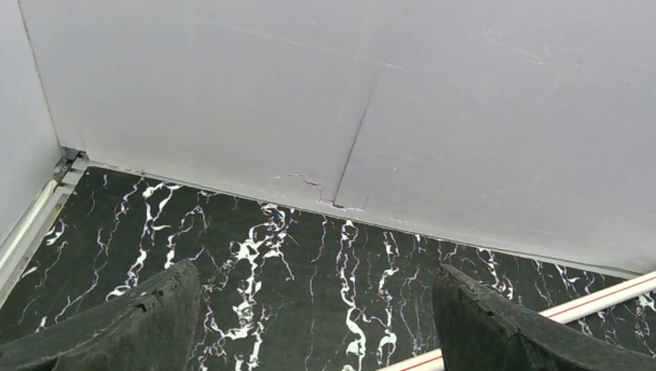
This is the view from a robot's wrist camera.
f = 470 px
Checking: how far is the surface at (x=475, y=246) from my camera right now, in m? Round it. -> That's 0.70m.
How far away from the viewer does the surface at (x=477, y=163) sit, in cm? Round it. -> About 63cm from the camera.
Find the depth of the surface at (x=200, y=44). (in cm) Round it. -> About 54cm from the camera.
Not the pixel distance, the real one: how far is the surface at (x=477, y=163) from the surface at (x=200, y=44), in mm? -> Roughly 380mm in a straight line.
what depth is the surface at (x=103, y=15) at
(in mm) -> About 522mm from the camera.
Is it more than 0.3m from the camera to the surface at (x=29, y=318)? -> yes
